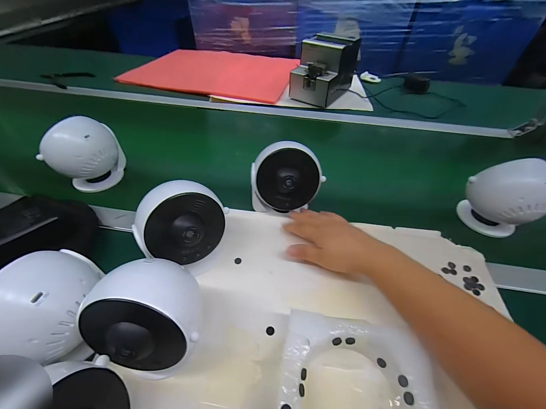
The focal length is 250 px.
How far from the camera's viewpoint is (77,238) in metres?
0.362

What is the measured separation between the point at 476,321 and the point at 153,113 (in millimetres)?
1485

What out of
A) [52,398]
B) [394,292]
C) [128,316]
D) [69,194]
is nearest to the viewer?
[52,398]

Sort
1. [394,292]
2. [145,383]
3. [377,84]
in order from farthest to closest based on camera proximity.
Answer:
[377,84] > [394,292] > [145,383]

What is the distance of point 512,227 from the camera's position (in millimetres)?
427

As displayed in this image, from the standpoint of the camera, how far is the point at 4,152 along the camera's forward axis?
47.87 inches

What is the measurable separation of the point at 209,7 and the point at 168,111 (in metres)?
0.552

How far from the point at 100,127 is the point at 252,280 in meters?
0.372

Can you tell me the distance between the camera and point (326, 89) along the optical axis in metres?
0.694

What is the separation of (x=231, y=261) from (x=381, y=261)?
20.4 centimetres

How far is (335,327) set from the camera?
0.912ft

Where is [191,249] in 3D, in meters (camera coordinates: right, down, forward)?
(-0.103, 0.057, 0.323)

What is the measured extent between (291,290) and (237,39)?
104.4 centimetres

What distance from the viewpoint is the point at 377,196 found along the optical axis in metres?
1.013

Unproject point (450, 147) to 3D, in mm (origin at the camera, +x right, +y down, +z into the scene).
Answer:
(577, -185, 823)

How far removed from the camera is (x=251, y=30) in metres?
0.989

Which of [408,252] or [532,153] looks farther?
[532,153]

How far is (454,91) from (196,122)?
3.690 ft

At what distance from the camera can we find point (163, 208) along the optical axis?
0.289 meters

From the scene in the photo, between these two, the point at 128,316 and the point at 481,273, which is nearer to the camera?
the point at 128,316

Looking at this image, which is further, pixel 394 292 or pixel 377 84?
pixel 377 84

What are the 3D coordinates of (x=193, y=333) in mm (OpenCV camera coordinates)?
(-73, 119, 233)

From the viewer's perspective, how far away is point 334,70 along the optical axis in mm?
695
